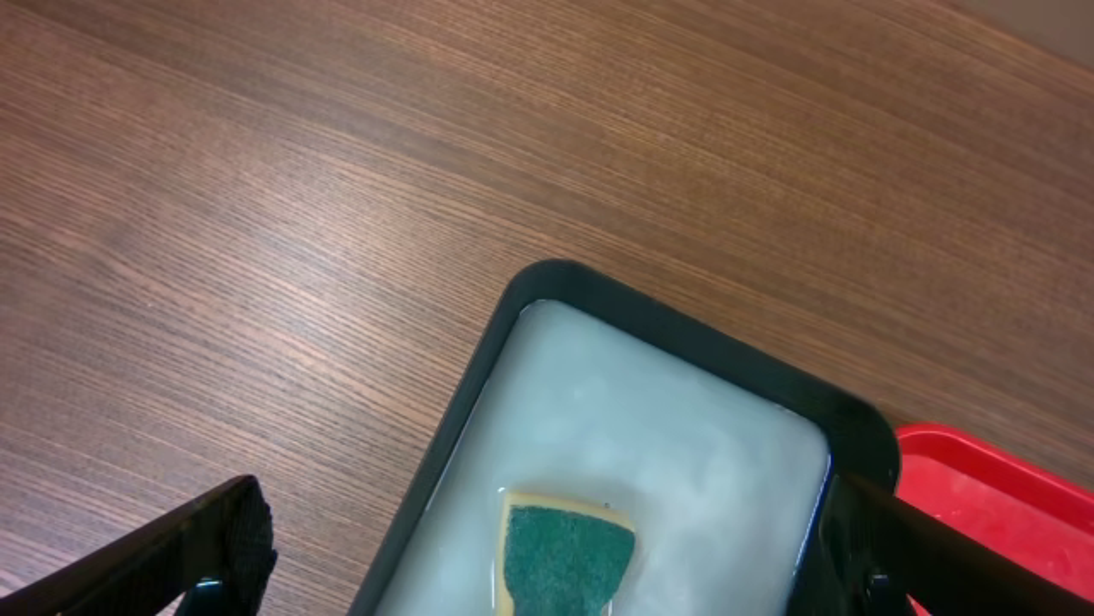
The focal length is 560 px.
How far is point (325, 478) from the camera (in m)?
0.250
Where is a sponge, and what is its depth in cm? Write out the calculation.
Position in the image: (568, 539)
Edges: (499, 552), (624, 569)
Span in pixels = sqrt((624 - 499)^2 + (569 - 552)^2) = 126 px
True span ≈ 5.1 cm
Depth = focal length * true span / span in pixels = 560 * 5.1 / 126 = 22.7 cm
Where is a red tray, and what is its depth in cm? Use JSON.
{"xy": [1009, 503], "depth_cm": 27.7}
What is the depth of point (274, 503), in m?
0.245
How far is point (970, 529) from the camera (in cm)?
27.2
